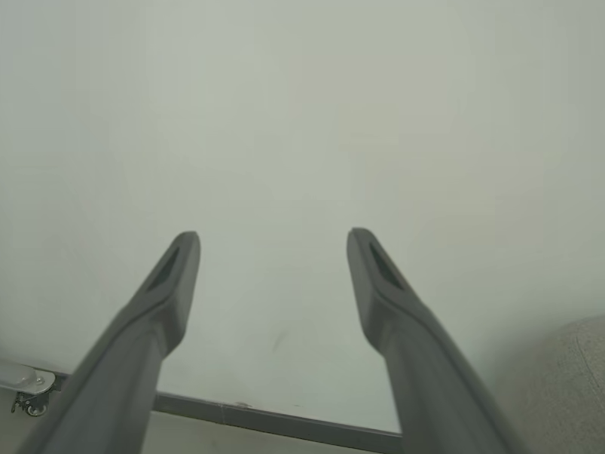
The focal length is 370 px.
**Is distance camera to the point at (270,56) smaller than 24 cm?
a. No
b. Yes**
a. No

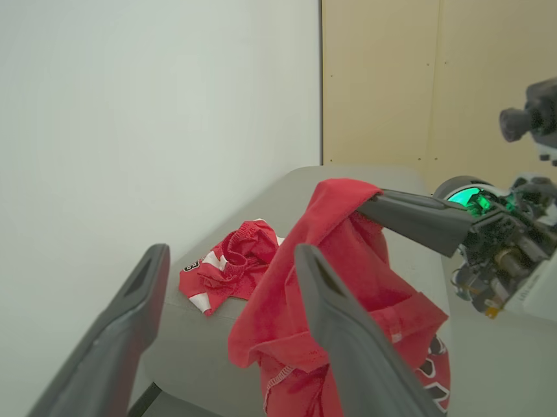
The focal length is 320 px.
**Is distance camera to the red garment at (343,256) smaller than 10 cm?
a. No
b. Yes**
a. No

